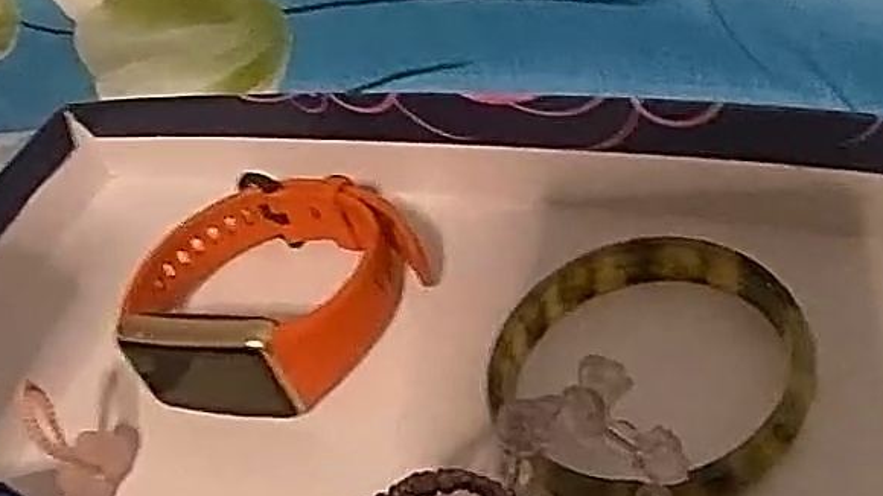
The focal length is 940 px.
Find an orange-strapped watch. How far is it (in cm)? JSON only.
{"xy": [200, 362], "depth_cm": 18.7}
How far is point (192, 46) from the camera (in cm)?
33.0
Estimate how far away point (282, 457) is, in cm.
18.9
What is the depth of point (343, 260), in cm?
22.4
